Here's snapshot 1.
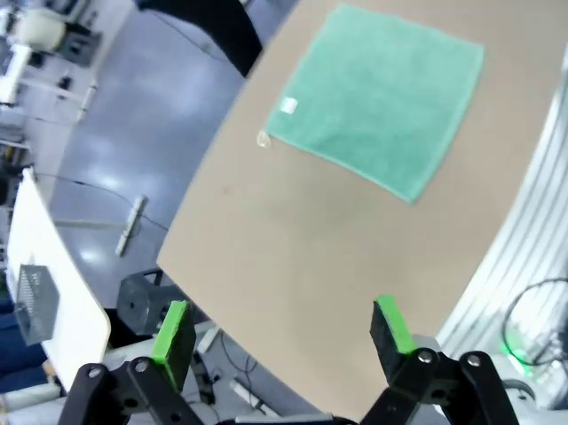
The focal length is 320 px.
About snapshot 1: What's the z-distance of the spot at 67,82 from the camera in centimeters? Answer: 295 cm
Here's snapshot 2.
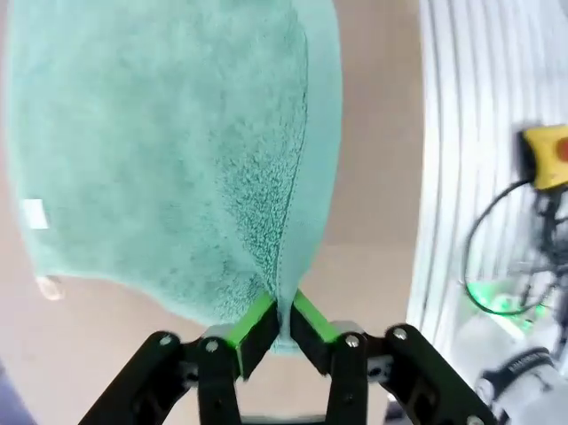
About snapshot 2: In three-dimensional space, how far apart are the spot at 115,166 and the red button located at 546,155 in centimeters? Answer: 48 cm
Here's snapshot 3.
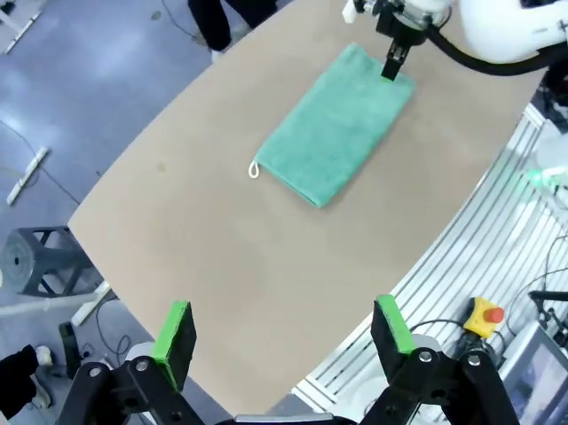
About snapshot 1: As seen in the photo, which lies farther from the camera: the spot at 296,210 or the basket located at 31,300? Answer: the basket located at 31,300
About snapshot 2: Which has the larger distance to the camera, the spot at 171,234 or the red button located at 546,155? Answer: the red button located at 546,155
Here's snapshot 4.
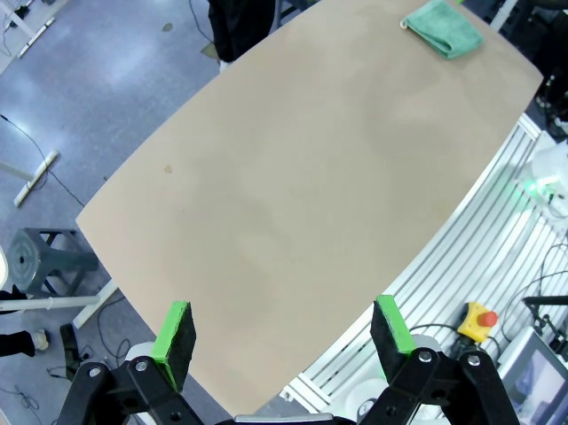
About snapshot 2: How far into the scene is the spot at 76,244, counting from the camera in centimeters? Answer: 25 cm
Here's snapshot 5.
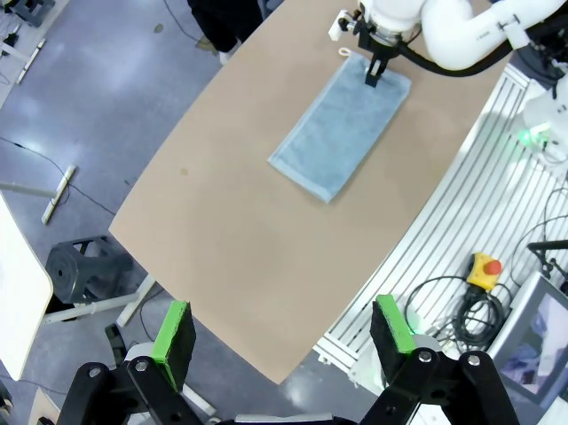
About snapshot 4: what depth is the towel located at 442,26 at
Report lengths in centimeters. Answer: 67 cm
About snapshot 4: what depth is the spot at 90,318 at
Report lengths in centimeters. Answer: 152 cm
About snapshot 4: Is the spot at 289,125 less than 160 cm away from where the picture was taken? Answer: yes
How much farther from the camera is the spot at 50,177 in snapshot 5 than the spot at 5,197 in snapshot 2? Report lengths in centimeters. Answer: 168 cm
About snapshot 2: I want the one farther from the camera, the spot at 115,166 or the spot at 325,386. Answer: the spot at 325,386
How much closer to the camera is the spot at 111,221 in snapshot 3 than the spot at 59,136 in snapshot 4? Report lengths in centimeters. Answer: 114 cm
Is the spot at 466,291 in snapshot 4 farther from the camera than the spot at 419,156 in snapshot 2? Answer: yes
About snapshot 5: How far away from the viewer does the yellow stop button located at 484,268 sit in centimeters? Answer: 68 cm
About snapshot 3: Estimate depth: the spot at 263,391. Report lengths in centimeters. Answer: 56 cm
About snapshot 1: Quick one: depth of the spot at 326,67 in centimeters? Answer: 60 cm
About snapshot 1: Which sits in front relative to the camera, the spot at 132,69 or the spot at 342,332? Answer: the spot at 342,332
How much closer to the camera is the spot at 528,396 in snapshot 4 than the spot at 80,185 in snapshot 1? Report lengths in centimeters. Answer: 201 cm
